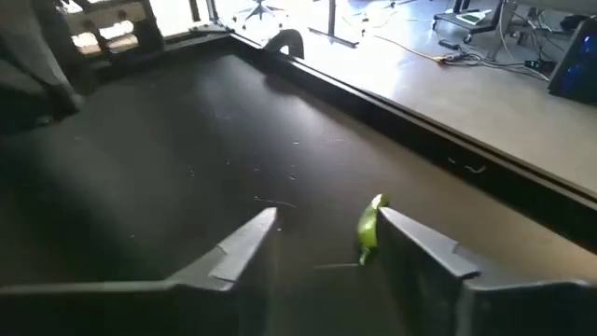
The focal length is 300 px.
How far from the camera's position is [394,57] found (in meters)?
2.83

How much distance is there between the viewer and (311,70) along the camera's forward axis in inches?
15.59

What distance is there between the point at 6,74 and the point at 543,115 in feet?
8.38

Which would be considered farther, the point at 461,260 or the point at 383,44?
the point at 383,44

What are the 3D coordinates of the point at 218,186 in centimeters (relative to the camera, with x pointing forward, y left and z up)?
(25.2, 7.1, -1.4)

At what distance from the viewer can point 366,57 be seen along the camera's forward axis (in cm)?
284.5

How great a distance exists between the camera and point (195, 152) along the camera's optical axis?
0.29 metres

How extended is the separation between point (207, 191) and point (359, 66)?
2.66 m

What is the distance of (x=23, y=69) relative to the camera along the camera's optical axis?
10.3 cm

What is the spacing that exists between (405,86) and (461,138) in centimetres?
227.9

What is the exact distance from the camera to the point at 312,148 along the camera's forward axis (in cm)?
29.1

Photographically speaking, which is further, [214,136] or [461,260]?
[214,136]

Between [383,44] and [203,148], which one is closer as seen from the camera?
[203,148]

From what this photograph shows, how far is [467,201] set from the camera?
9.34 inches

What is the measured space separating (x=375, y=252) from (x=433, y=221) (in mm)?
54

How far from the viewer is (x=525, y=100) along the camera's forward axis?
2.16 m

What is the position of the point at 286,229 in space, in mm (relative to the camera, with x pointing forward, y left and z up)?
(217, 12, -43)
